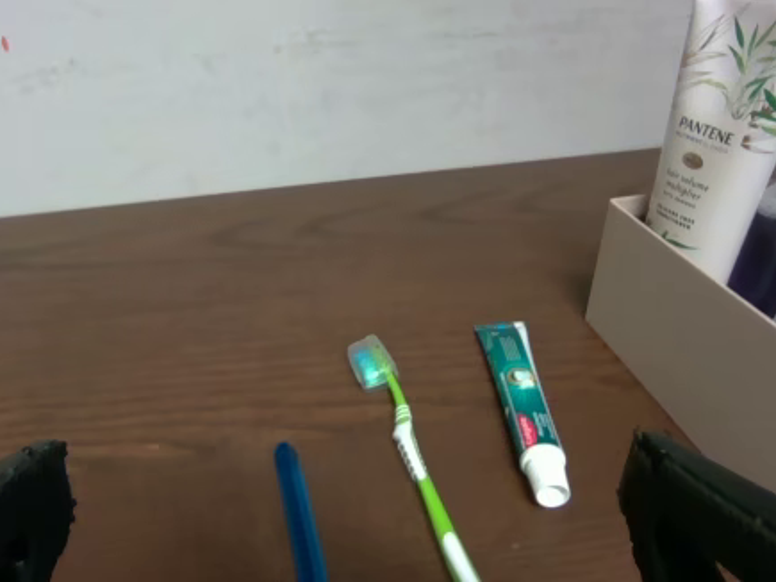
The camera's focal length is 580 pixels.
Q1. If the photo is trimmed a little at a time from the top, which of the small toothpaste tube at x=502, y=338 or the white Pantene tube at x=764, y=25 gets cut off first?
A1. The white Pantene tube

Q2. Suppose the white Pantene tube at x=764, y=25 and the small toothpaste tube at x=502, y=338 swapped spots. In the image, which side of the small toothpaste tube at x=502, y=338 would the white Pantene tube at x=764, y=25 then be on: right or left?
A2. Left

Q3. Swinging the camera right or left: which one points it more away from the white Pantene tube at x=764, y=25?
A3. Left

